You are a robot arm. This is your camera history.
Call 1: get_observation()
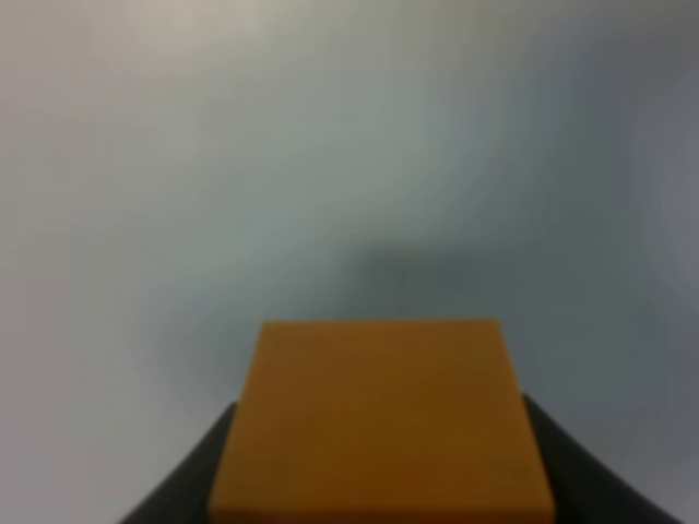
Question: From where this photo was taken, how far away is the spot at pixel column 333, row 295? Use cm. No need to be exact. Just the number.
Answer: 17

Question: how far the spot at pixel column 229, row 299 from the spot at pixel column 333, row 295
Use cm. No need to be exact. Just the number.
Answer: 3

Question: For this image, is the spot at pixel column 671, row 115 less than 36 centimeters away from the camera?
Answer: yep

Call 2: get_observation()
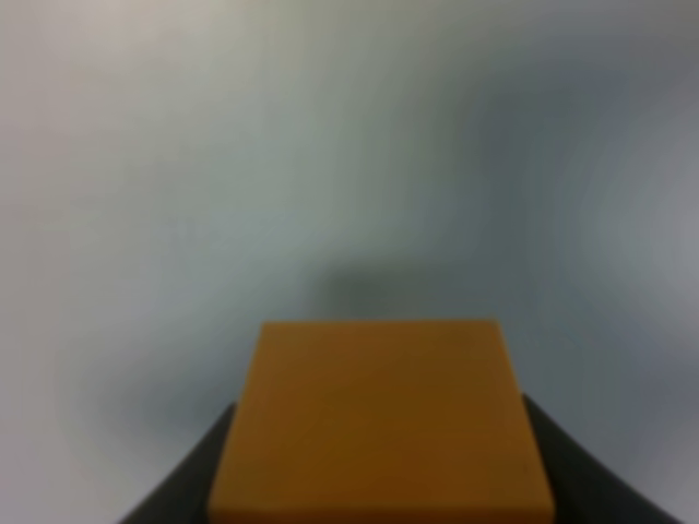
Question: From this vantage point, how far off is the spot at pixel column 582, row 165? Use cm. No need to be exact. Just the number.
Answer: 15

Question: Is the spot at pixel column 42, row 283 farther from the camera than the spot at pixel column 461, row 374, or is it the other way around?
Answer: spot at pixel column 42, row 283

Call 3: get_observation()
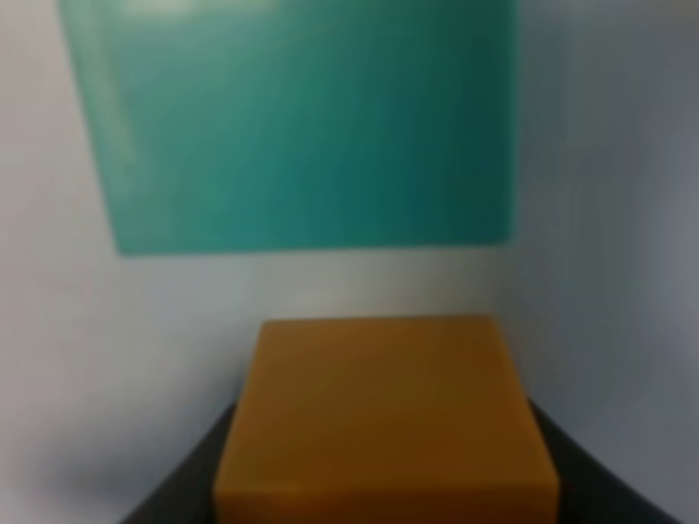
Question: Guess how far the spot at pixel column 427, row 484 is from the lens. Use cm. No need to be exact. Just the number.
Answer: 9

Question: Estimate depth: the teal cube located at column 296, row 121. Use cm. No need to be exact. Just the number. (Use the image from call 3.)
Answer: 10

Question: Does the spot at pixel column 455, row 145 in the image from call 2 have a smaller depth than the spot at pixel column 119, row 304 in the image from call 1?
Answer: yep

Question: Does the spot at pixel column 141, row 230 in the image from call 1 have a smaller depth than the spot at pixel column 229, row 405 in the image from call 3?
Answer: nope

